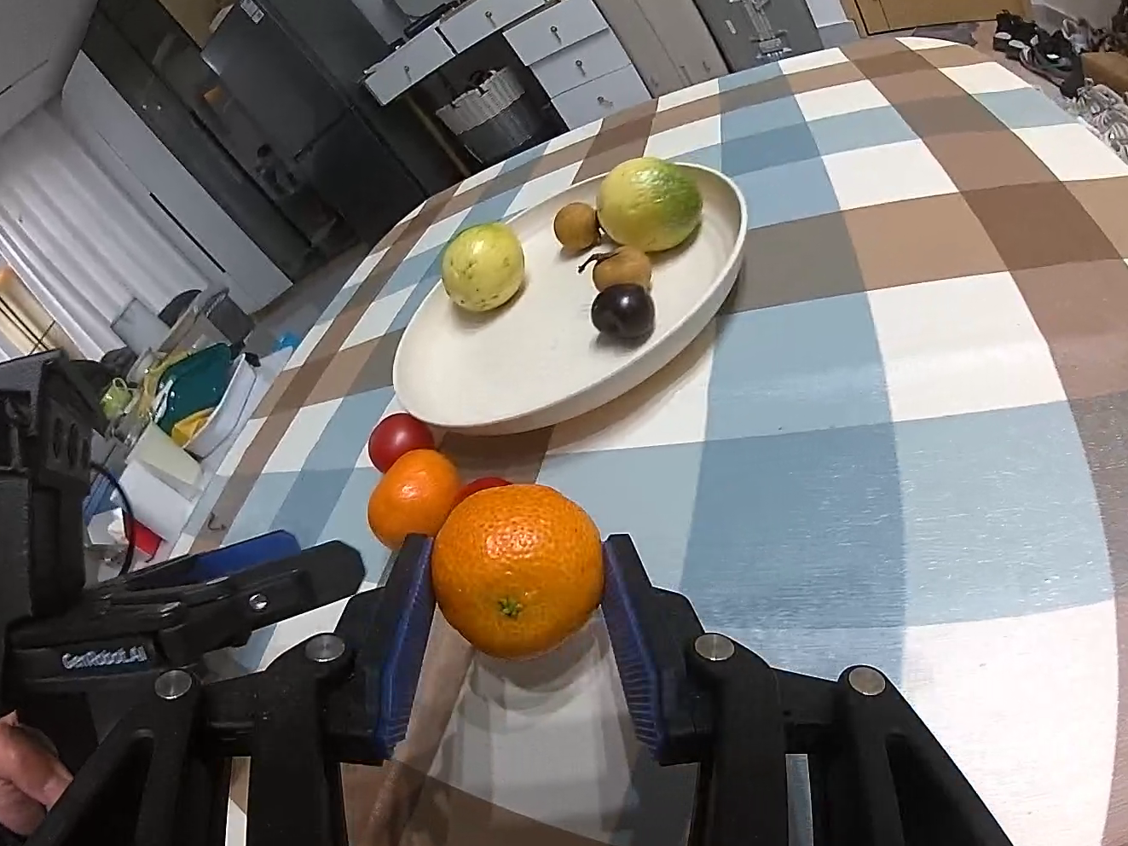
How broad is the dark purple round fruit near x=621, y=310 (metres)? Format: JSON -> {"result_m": 0.026}
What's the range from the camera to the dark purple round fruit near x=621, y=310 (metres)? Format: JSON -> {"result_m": 0.207}
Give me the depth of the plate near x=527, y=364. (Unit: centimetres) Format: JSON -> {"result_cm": 25.5}
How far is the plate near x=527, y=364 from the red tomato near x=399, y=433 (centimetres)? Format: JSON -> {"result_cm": 7.0}
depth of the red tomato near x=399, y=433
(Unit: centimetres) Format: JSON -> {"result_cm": 23.5}
